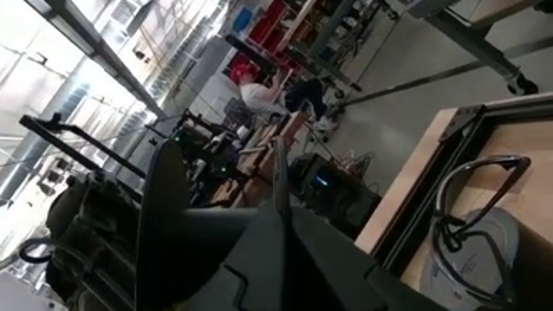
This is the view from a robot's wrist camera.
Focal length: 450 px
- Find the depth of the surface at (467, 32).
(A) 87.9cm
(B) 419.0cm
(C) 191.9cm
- C
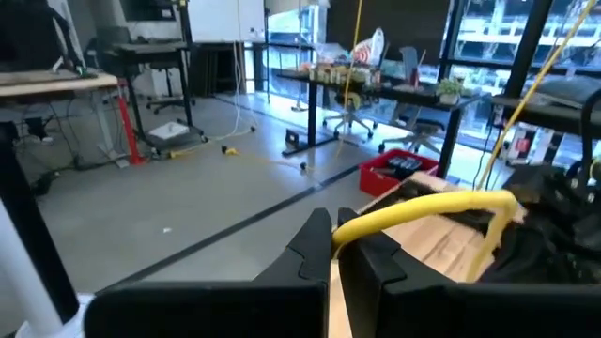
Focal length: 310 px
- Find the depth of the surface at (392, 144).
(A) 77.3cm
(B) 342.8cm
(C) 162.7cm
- B
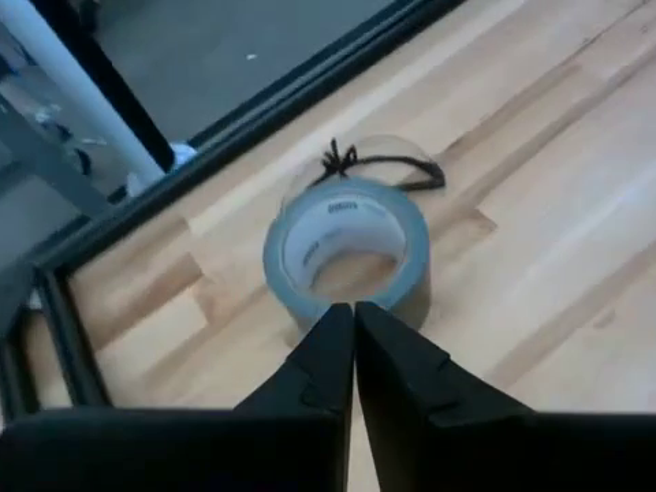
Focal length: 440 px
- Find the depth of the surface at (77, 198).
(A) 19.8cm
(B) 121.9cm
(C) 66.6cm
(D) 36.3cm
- B
